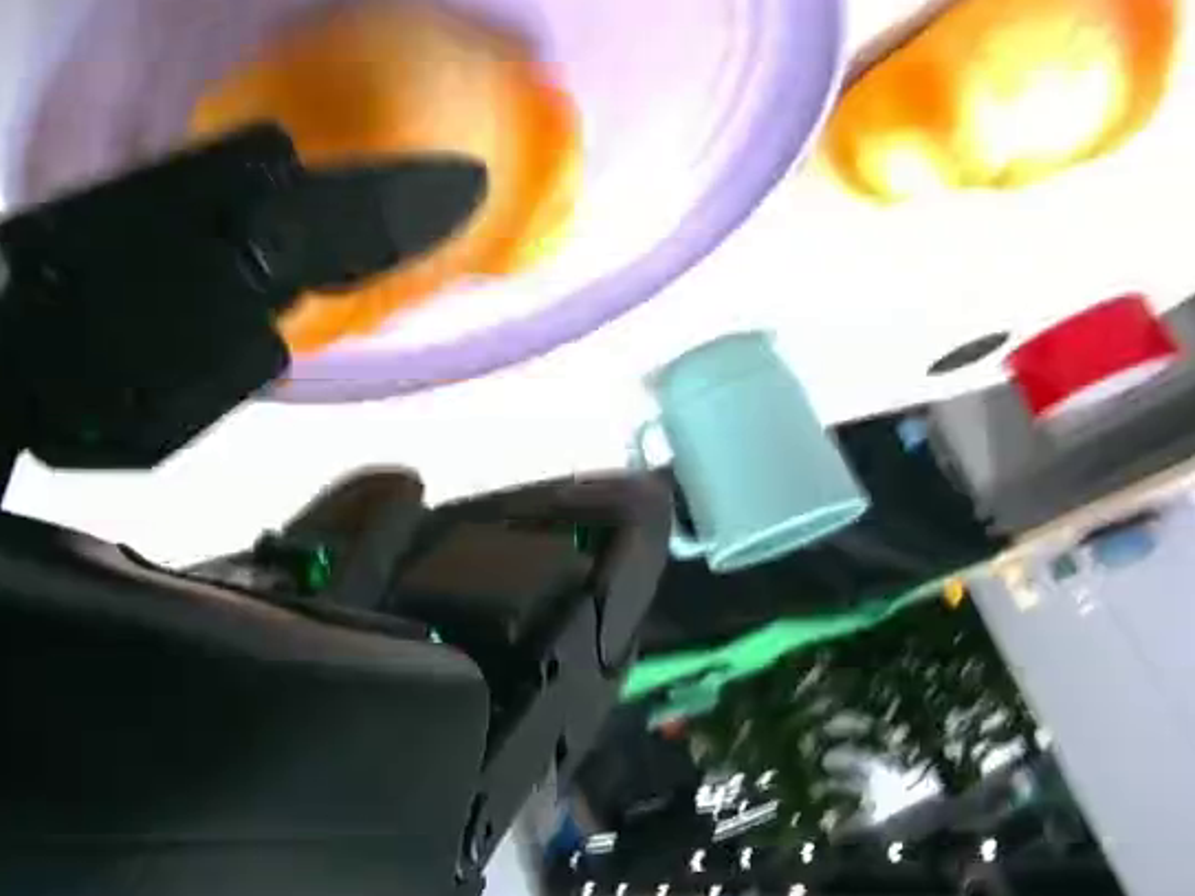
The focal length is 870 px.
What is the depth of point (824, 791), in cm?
383.5
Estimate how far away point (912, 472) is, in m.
0.994
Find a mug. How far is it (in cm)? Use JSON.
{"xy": [771, 487], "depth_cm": 39.6}
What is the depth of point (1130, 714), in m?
1.963
